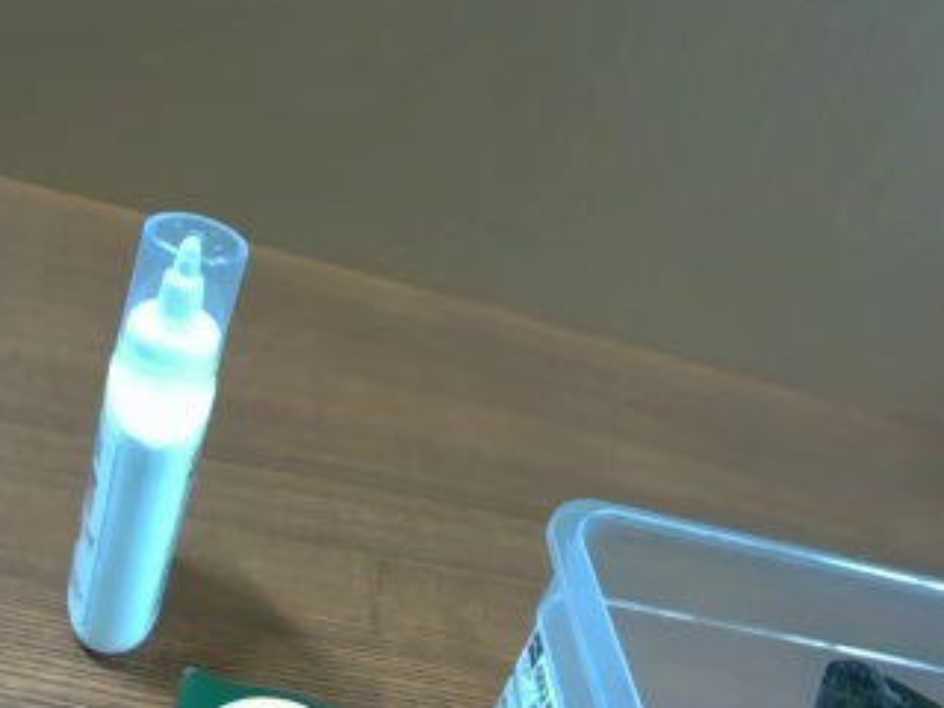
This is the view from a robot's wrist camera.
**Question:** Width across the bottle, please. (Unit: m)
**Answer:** 0.028m.

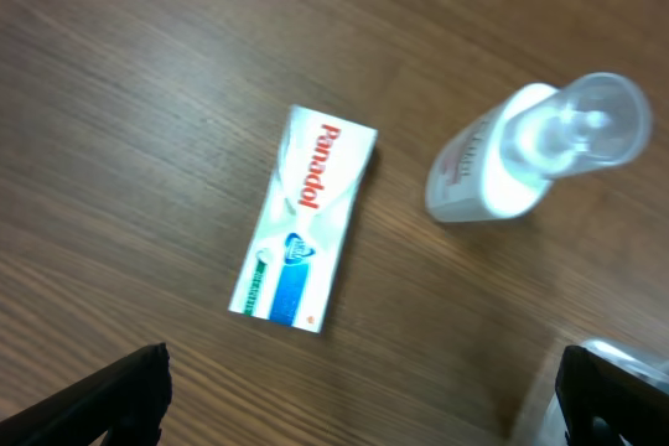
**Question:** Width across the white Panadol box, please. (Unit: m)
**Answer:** 0.047m.

